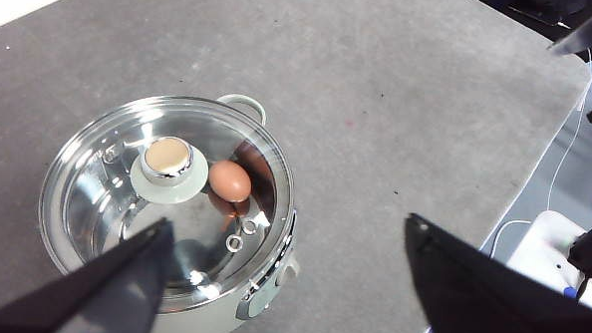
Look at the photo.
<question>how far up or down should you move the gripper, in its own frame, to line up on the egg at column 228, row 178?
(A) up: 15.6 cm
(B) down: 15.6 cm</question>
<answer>(B) down: 15.6 cm</answer>
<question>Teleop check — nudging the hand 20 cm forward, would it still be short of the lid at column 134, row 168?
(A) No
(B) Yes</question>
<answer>(B) Yes</answer>
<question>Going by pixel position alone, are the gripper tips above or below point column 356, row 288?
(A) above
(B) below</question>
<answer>(A) above</answer>
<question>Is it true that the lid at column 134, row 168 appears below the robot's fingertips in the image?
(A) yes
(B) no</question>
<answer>(B) no</answer>
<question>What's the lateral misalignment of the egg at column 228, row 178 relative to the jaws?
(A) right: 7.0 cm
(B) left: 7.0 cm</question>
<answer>(B) left: 7.0 cm</answer>
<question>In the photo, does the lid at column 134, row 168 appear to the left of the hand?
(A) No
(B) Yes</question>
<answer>(B) Yes</answer>
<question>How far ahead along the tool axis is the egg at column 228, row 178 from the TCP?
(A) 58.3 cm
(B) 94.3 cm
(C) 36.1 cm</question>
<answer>(C) 36.1 cm</answer>
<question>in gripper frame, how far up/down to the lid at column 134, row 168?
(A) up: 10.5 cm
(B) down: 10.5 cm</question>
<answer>(B) down: 10.5 cm</answer>
